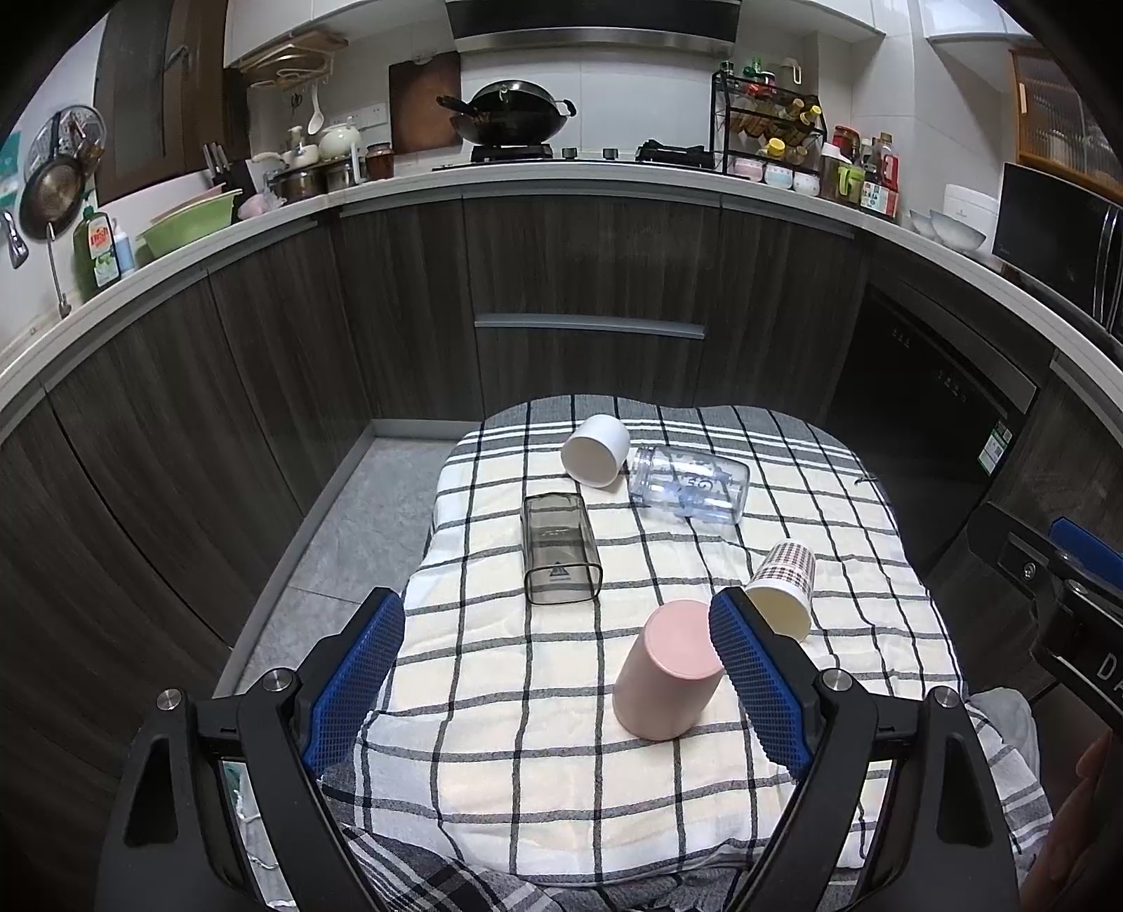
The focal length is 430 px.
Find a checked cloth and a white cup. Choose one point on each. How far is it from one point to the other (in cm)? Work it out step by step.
Checked cloth: pixel (493, 780), depth ≈ 25.7 cm
White cup: pixel (594, 451), depth ≈ 46.7 cm
Offset in the image plane ≈ 26.5 cm
Depth offset = 46.7 - 25.7 = 21.0 cm
Total distance = √(offset in the image plane² + depth offset²) = √(26.5² + 21.0²) = 33.8 cm
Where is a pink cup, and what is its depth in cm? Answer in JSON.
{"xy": [672, 669], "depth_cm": 22.5}
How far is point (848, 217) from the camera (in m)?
0.704
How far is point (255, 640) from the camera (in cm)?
77.8
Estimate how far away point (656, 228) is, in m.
0.852
